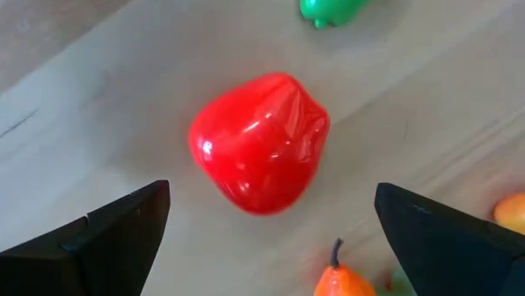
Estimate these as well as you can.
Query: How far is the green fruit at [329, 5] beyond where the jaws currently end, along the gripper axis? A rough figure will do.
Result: 2 cm.
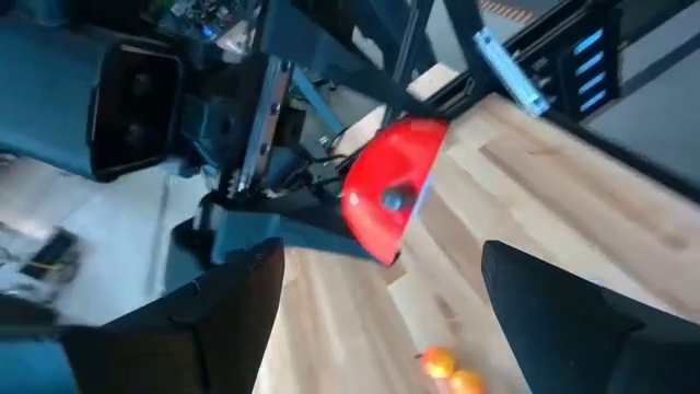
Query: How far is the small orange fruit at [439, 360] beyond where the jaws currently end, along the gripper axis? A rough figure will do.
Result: 19 cm.
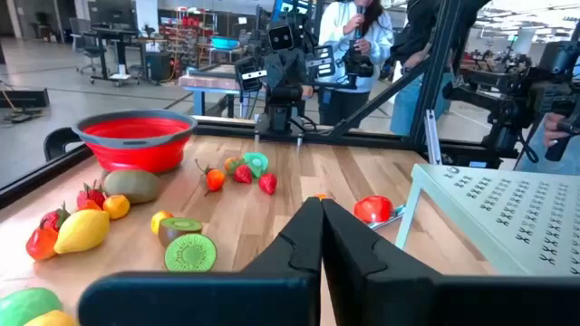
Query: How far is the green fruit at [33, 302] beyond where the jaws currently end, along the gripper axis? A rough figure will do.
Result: 8 cm.
